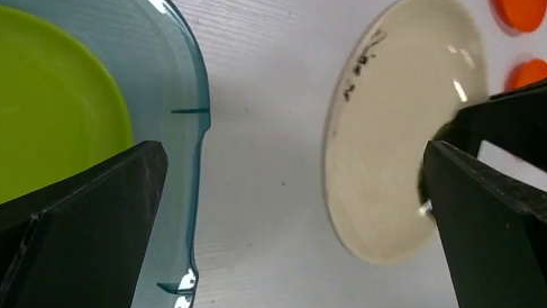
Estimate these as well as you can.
> Is it true that the part of the cream plate at [415, 68] is anywhere but the right half of the image?
no
> Want the lime-green plate at [38, 112] farther from the image centre? Push it from which side, right or left?
right
> Suppose a toy car drives from the lime-green plate at [38, 112] straight to the photo's right side. Does it have to cross the middle of the photo?
yes
> With the camera held level facing north, which way from centre lies the cream plate at [415, 68], east or west?
east
